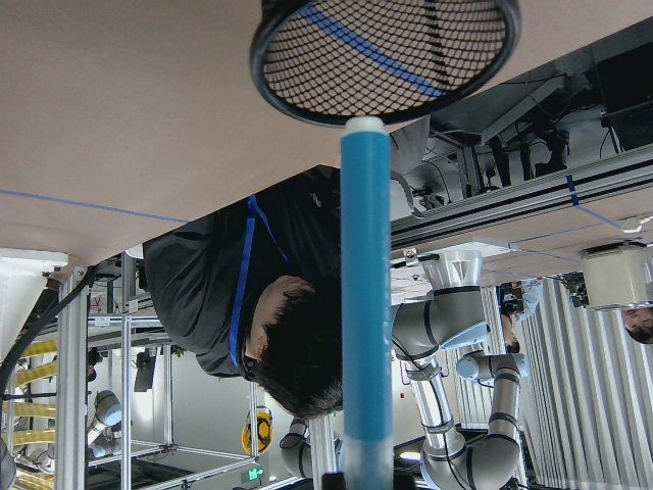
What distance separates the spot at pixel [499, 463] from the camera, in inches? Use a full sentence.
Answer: The estimated depth of the spot at pixel [499, 463] from the camera is 48.3 inches.
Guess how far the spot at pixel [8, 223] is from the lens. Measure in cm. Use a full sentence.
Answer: The z-distance from the camera to the spot at pixel [8, 223] is 59.9 centimetres.
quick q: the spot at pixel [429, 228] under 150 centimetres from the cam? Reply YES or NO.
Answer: YES
